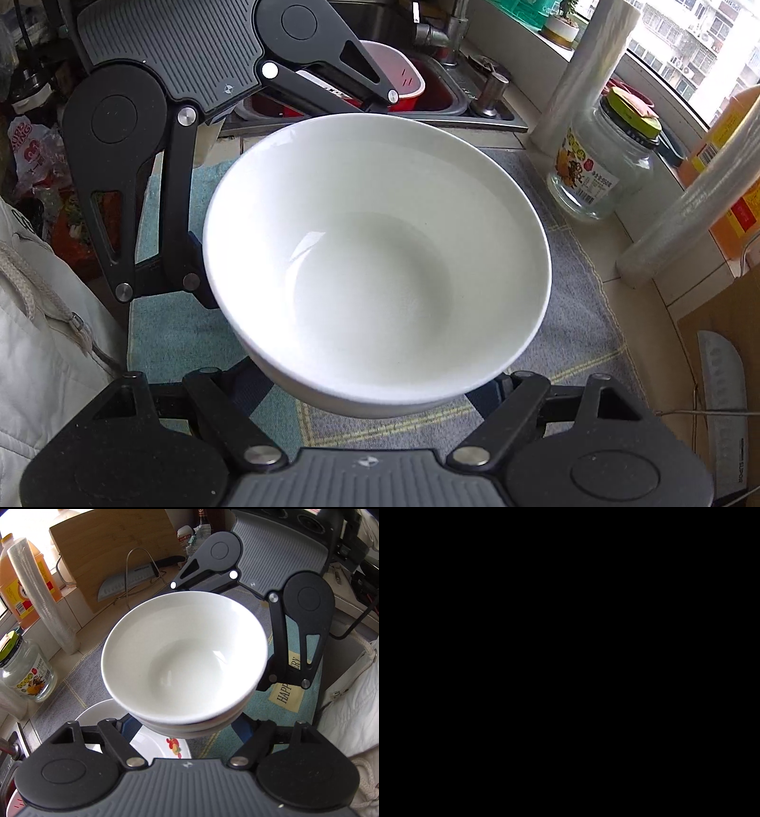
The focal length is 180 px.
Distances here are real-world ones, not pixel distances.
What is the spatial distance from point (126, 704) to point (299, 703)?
0.810 ft

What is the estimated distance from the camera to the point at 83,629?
1.344 ft

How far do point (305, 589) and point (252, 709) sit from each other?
181 mm

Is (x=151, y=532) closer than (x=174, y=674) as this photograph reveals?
No

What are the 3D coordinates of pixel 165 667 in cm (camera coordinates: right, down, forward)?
(-1.9, 0.0, 15.0)

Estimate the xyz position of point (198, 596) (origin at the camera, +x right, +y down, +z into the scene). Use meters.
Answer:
(0.009, -0.059, 0.138)

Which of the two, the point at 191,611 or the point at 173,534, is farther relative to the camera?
the point at 173,534

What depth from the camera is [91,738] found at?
8.8 centimetres

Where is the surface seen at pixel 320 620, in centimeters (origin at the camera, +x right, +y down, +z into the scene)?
(9.3, -3.3, 9.4)

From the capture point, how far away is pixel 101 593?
336 millimetres

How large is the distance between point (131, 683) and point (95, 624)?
0.376m

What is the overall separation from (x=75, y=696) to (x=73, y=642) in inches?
5.54

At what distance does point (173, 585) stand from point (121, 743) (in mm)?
156

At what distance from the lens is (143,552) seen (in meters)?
0.386

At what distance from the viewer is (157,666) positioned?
0.485 ft

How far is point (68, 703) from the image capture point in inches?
10.72

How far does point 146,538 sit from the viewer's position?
1.251 feet

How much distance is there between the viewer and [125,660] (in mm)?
125

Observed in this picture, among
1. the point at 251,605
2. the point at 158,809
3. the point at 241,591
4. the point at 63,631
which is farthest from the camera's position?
the point at 241,591

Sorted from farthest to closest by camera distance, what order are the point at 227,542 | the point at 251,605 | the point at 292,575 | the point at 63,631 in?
the point at 251,605, the point at 63,631, the point at 227,542, the point at 292,575

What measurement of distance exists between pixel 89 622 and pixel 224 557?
1.399 feet

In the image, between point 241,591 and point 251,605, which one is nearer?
point 251,605

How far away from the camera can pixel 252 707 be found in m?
0.238
